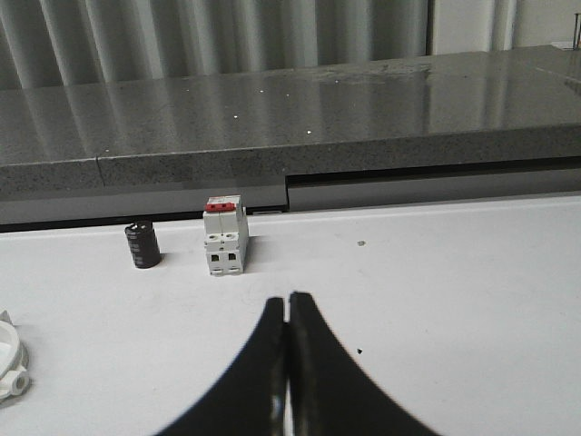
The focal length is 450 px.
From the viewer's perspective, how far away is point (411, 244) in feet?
1.621

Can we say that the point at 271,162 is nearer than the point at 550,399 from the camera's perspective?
No

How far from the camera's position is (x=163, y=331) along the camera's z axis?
1.311 feet

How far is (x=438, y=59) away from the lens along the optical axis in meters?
1.024

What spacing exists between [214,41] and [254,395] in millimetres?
1125

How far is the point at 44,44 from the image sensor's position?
3.709 ft

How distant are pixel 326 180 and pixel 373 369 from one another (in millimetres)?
305

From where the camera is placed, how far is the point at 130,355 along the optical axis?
376 mm

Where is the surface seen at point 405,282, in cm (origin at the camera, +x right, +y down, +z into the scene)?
(11.4, 7.3, 43.2)

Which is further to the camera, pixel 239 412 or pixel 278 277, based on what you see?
pixel 278 277

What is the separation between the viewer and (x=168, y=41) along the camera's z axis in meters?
1.098

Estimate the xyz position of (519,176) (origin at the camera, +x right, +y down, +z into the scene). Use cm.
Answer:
(29.4, -3.9, 57.1)

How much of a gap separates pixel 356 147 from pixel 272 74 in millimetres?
571

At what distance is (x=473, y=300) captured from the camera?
0.401 metres

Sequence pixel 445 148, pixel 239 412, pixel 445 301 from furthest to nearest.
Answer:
pixel 445 148
pixel 445 301
pixel 239 412

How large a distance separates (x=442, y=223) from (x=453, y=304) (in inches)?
6.03

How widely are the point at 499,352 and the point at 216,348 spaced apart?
8.76 inches

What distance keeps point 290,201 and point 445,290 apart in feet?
0.790

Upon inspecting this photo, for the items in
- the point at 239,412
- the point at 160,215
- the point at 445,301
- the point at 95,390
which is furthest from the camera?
the point at 160,215

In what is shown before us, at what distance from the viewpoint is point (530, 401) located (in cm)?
30.1

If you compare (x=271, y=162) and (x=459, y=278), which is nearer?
(x=459, y=278)

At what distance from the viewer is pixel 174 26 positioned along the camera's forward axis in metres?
1.098

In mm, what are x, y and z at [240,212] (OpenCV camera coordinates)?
(-51, 5, 480)
